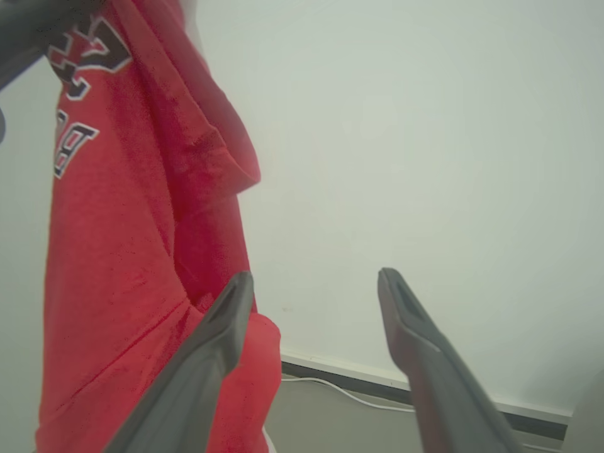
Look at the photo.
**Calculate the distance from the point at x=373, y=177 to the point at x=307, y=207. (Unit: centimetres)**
approx. 15.4 centimetres

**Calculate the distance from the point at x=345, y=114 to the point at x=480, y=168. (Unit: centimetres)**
approx. 24.6 centimetres

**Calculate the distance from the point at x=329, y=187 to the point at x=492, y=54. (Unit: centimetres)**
approx. 32.8 centimetres

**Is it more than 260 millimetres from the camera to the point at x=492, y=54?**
yes

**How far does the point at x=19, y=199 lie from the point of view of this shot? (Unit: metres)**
approx. 0.549 metres

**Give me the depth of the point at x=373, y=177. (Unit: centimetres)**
approx. 57.6 centimetres

